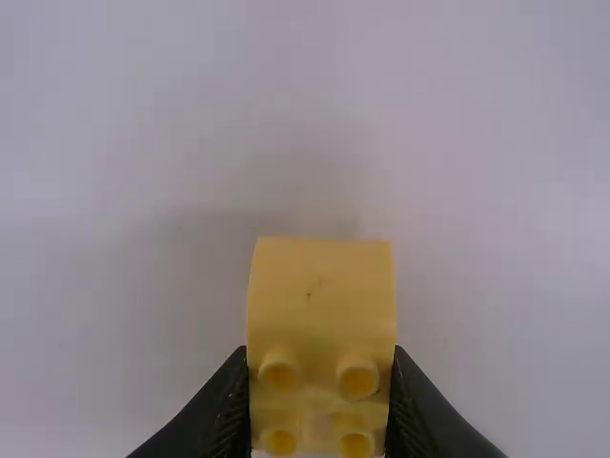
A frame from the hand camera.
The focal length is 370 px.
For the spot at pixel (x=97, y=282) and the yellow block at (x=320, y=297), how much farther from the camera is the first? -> 3.7 centimetres
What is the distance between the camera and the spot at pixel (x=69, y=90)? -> 10.8 centimetres
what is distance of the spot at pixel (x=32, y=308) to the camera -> 12.0 centimetres
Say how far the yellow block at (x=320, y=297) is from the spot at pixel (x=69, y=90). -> 9.6 centimetres
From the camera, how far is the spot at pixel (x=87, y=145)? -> 11.1 centimetres
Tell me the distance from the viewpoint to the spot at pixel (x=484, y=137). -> 11.2 centimetres
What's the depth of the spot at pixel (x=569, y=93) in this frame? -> 11.0 centimetres
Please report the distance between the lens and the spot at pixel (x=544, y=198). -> 11.5 centimetres
